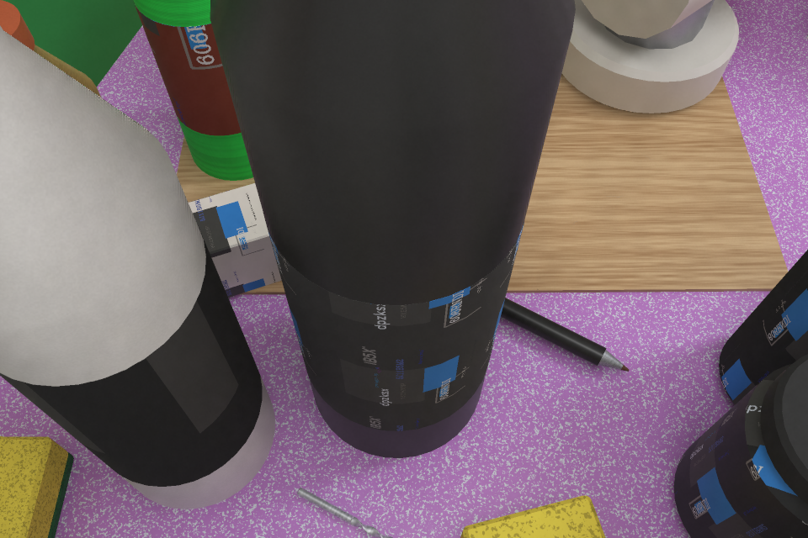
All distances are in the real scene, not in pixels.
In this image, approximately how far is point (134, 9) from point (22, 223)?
0.869 meters

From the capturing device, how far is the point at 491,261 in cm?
21.8

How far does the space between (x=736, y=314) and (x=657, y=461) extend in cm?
9.9

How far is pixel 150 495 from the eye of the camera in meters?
0.324

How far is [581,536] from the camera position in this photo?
298 mm

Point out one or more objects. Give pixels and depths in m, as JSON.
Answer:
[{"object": "pen", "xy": [560, 335], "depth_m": 0.371}]

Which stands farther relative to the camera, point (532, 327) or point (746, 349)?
point (532, 327)

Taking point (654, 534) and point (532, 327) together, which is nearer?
point (654, 534)

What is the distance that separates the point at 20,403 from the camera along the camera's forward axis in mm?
364

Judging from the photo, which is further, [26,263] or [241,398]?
[241,398]

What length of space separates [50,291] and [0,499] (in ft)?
0.612

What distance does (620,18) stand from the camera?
42.3 cm

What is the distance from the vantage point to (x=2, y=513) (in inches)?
12.13

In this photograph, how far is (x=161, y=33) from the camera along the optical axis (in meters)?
0.345

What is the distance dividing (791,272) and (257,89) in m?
0.250

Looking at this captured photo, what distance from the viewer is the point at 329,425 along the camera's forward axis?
1.165 ft

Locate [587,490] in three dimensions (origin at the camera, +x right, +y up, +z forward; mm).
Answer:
(87, -105, 343)

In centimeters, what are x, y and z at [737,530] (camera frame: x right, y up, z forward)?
(13.3, -10.5, 28.8)
